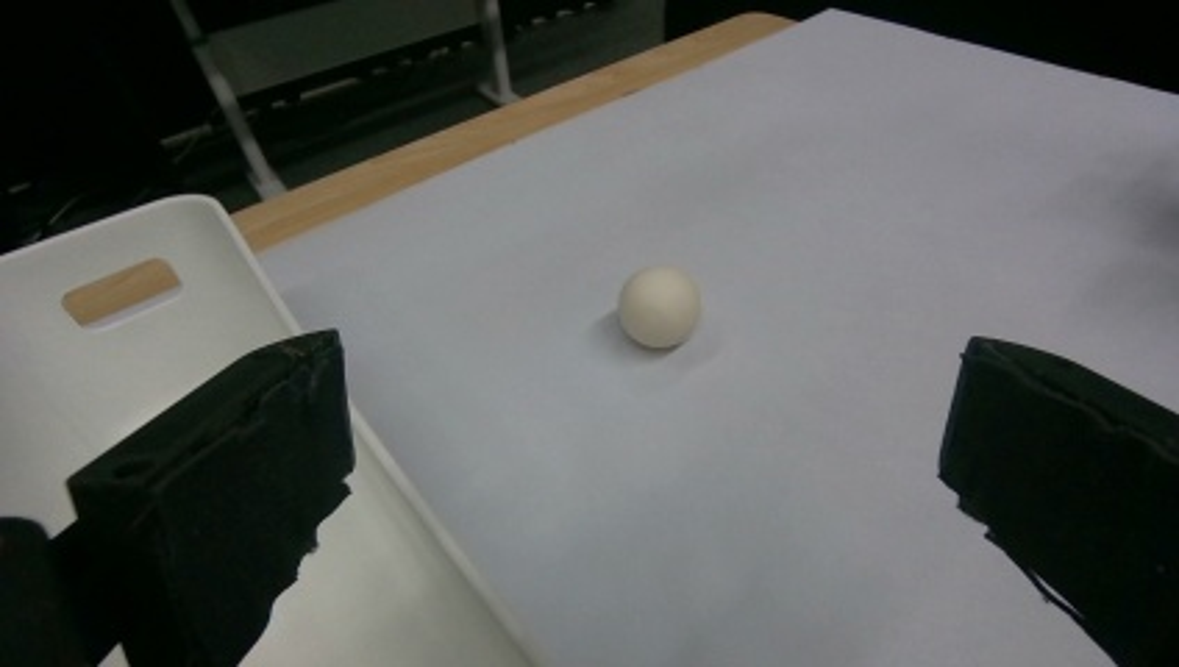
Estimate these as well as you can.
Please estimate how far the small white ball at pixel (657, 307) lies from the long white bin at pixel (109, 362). about 24.3cm
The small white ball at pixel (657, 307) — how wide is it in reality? about 4.0cm
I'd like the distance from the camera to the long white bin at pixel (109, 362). about 26.2cm
